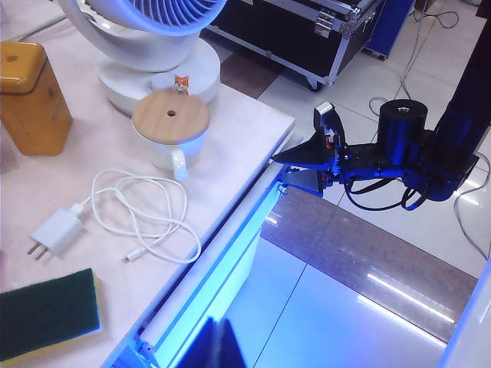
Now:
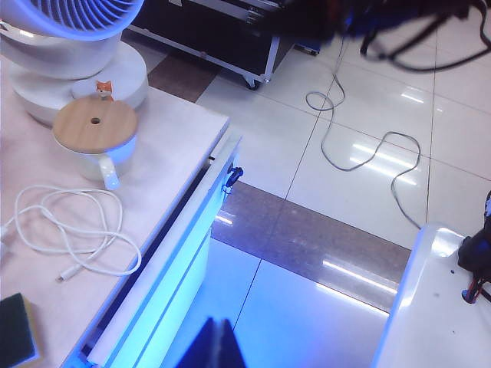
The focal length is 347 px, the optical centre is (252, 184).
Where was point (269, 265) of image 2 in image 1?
[314, 271]
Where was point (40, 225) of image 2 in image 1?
[112, 206]
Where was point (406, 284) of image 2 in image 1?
[471, 313]
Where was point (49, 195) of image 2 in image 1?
[122, 180]
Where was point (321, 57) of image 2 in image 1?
[390, 63]
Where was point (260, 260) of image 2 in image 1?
[305, 264]
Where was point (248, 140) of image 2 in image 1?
hidden
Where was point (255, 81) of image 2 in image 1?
[318, 83]
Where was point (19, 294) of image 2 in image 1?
[90, 269]
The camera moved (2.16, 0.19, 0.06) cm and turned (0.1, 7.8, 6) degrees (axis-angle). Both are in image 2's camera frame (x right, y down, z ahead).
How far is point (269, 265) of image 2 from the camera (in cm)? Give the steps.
Match in image 1: (314, 271)
Lens distortion: small
Without the rotation = (314, 271) rotated by (-0.1, -7.8, -6) degrees = (275, 266)
Parallax in x = 275 - 269 = 6 px, too small to triangulate
Depth by eye ≈ 127.9 cm
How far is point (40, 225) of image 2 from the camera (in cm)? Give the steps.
Match in image 1: (112, 206)
Lens distortion: small
Without the rotation = (112, 206) rotated by (-0.1, -7.8, -6) degrees = (57, 226)
Parallax in x = 57 - 40 = 17 px
Pixels from centre = 57 - 252 = -195 px
Depth = (focal length * move right - pixels from centre * move ahead) / parallax = (347 * 2.16 - (-195) * 0.06) / 17 = (749.52 - (-11.7)) / 17 = 761.22 / 17 = 44.8 cm
